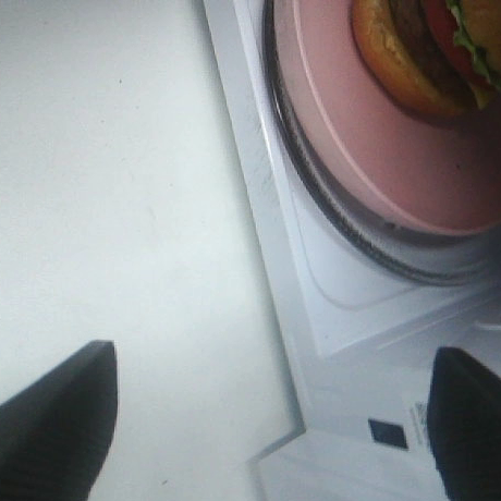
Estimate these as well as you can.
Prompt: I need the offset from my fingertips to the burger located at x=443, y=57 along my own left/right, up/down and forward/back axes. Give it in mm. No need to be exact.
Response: right: 83, up: 61, forward: 177

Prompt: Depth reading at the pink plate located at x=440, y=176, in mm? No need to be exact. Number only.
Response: 307

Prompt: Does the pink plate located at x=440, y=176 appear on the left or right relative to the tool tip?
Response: right

